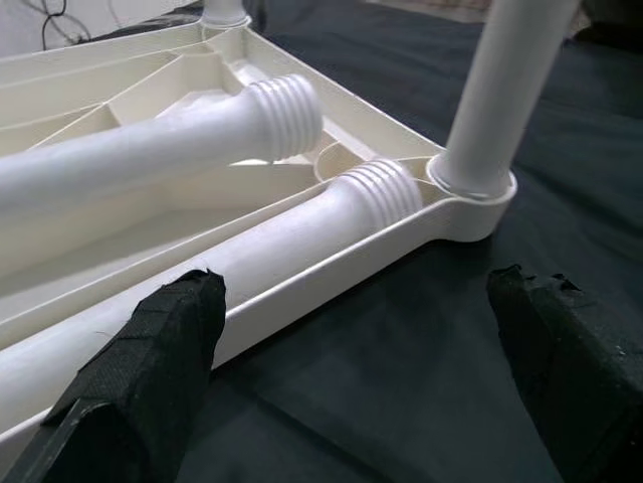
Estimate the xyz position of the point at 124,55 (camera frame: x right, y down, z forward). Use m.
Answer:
(-0.190, -0.177, 0.404)

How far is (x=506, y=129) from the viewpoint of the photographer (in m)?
0.209

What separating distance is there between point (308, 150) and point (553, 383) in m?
0.212

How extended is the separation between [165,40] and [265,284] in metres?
0.351

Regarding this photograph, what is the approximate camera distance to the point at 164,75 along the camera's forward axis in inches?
14.30

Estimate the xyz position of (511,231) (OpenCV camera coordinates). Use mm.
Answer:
(126, -3, 265)

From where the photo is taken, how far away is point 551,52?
185 millimetres

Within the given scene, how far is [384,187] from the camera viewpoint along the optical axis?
8.84 inches

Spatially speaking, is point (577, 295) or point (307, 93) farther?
point (307, 93)

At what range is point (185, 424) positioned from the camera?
3.05 inches

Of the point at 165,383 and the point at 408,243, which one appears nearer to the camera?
the point at 165,383

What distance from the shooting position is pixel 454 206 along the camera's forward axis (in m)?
0.233

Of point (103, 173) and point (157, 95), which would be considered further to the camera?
point (157, 95)

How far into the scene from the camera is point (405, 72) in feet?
1.410

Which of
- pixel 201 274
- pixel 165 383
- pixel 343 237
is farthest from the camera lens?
pixel 343 237

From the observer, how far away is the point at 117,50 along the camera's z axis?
15.77 inches

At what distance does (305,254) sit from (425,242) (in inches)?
3.43

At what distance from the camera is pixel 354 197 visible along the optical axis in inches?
8.60

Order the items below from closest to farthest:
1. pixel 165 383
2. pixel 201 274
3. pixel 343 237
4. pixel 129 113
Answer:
pixel 165 383 → pixel 201 274 → pixel 343 237 → pixel 129 113

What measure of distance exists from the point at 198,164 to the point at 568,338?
0.206 m

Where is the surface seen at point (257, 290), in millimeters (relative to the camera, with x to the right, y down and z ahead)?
(-27, 25, 186)

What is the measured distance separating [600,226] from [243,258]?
23.8 cm

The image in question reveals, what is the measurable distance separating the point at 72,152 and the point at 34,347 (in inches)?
3.85
